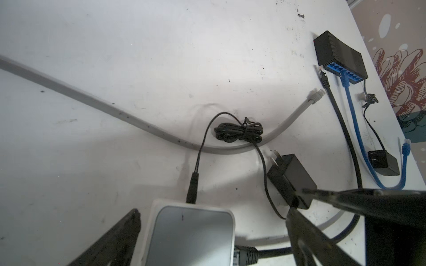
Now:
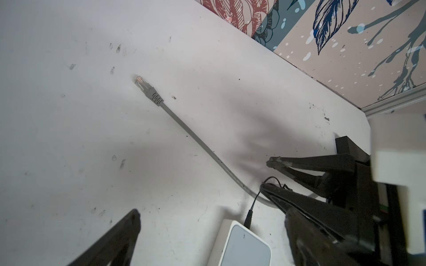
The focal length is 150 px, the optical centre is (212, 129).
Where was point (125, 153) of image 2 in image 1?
out of view
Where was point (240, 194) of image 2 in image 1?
[180, 153]
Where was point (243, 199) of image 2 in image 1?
[186, 158]
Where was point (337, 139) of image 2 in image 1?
[315, 40]
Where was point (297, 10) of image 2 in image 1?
out of view
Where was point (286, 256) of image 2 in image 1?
[263, 205]
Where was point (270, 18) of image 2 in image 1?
out of view
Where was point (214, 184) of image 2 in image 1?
[126, 155]
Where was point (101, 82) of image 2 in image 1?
out of view
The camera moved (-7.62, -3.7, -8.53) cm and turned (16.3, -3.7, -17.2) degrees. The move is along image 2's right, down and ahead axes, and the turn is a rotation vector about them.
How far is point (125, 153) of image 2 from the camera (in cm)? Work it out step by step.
In image 1: out of view, so can't triangulate
Estimated depth ≈ 17.2 cm
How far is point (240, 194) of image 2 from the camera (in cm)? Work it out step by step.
In image 1: (180, 153)
Lens distortion: small
Corrected for the turn = (180, 153) rotated by (-16.3, 3.7, 17.2) degrees = (175, 189)
Parallax in x = 175 - 240 = -65 px
Pixels from centre = 175 - 212 = -37 px
Depth = (focal length × move right - pixels from centre × move ahead) / parallax = (150 × (-7.62) - (-37) × (-8.53)) / (-65) = (-1143 - 315.61) / (-65) = -1458.61 / (-65) = 22.4 cm
